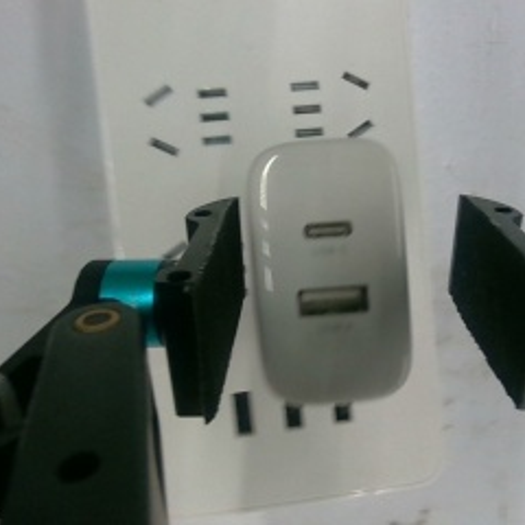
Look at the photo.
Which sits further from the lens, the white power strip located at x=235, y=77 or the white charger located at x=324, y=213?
white power strip
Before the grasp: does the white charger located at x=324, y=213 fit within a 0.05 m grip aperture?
yes
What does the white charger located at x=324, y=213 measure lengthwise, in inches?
2.0
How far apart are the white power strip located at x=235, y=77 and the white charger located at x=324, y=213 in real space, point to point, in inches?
2.4
